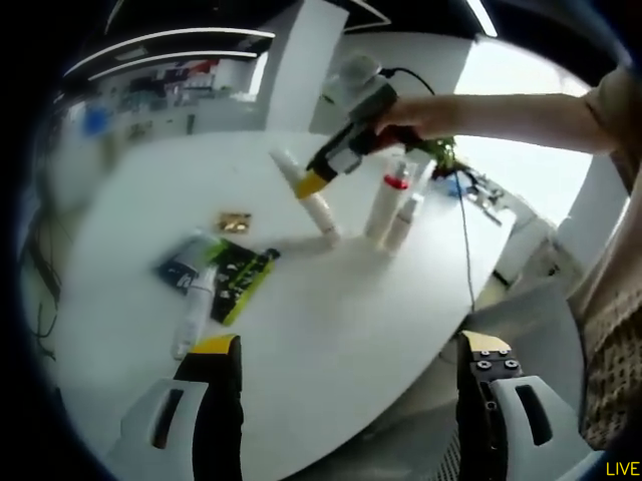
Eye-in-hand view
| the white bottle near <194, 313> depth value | 7 inches. |
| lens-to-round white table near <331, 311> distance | 10 inches. |
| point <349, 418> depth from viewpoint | 6 inches. |
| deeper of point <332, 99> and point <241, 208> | Point <241, 208>. |
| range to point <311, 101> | 95 inches. |
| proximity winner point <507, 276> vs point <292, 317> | Point <292, 317>. |
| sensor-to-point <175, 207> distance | 12 inches. |
